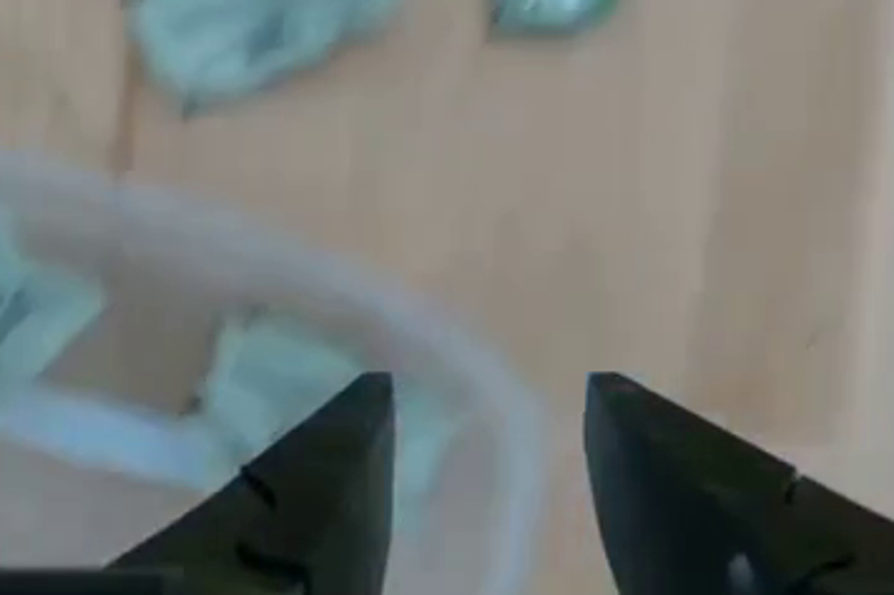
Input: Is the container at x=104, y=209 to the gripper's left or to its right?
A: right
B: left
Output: B
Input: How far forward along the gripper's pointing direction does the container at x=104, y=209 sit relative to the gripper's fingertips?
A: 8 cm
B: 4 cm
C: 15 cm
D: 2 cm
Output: A
